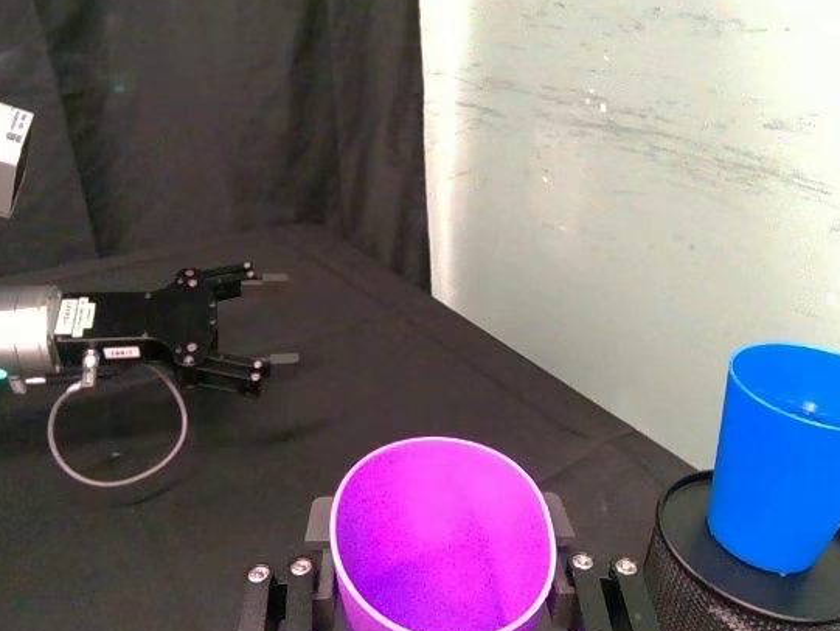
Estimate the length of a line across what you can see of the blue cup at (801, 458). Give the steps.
Actual span ~ 9.5 cm
Edge pixels: (784, 574), (818, 349)
Span in pixels = sqrt((818 - 784)**2 + (574 - 349)**2) = 228 px
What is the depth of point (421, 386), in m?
0.545
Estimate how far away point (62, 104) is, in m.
0.760
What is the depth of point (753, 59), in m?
0.616
